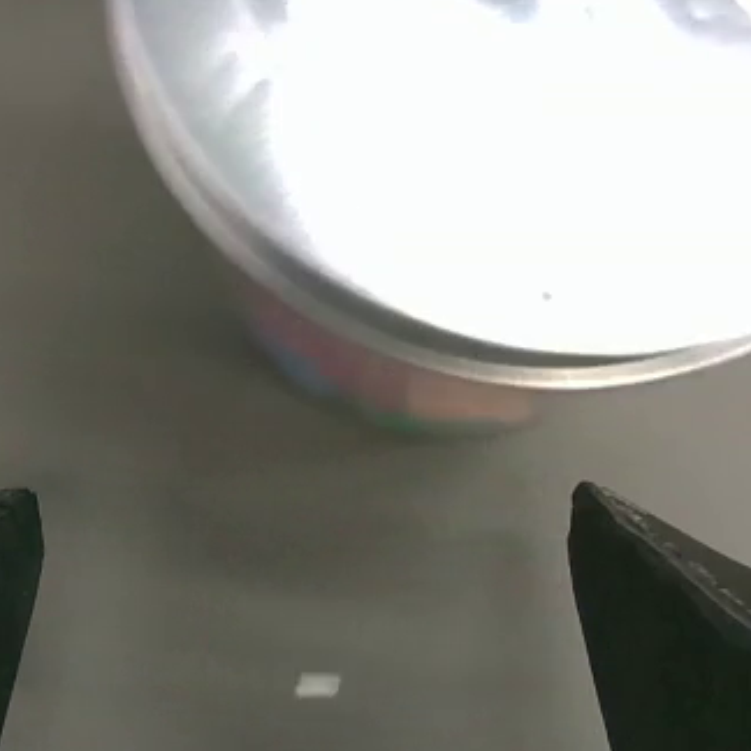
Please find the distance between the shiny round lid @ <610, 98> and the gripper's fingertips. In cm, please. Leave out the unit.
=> 9.1
